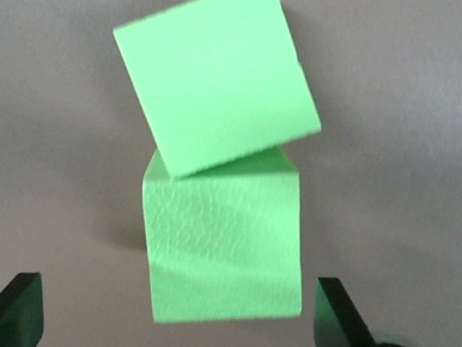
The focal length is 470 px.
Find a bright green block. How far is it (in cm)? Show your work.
Position in the image: (213, 68)
Opposite edges: (142, 107), (295, 50)
Size in the image = sqrt((295 - 142)^2 + (107 - 50)^2) = 163 px
Physical size ≈ 5.9 cm
Depth = focal length * physical size / size in the image = 470 * 5.9 / 163 = 17.0 cm
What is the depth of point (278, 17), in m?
0.165
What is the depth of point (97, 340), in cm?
25.4
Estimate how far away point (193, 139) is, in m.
0.172
